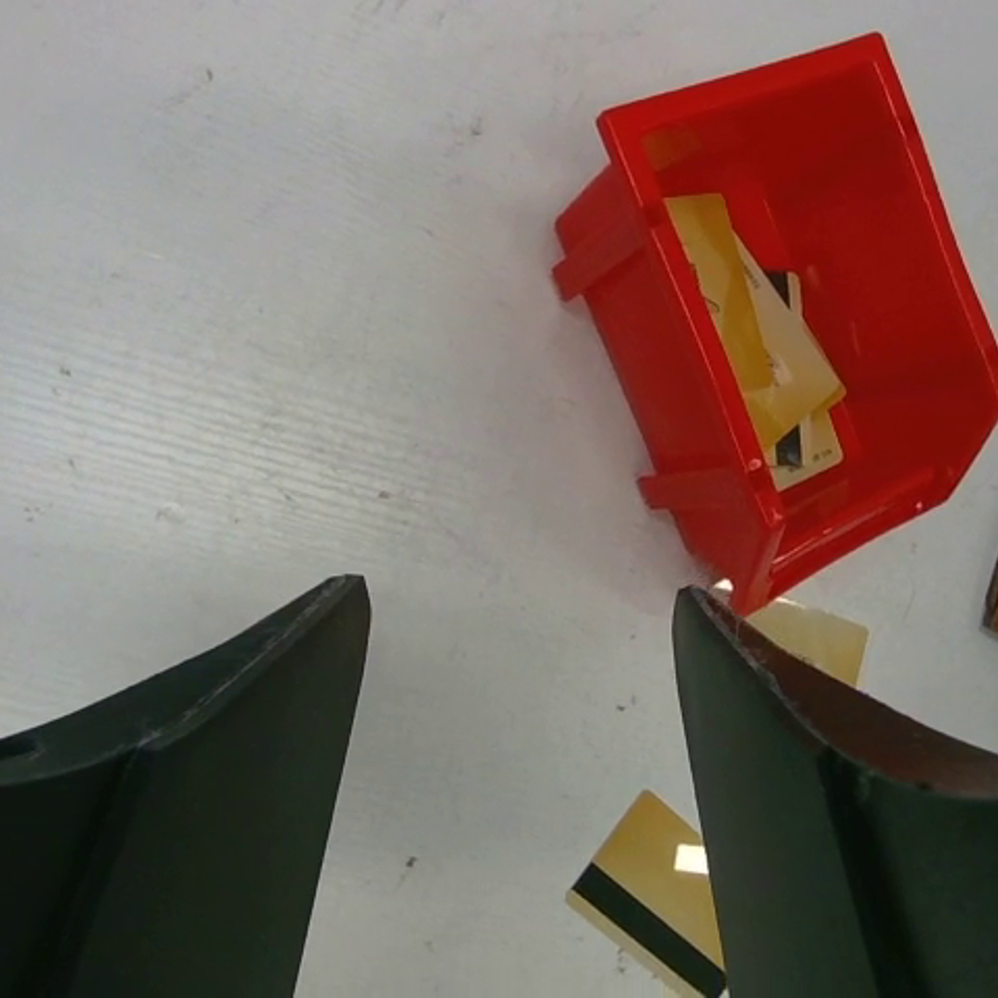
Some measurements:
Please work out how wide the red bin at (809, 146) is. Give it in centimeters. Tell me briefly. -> The width across the red bin at (809, 146) works out to 12.9 centimeters.
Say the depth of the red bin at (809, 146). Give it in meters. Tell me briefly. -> In camera coordinates, the red bin at (809, 146) has a depth of 0.313 meters.
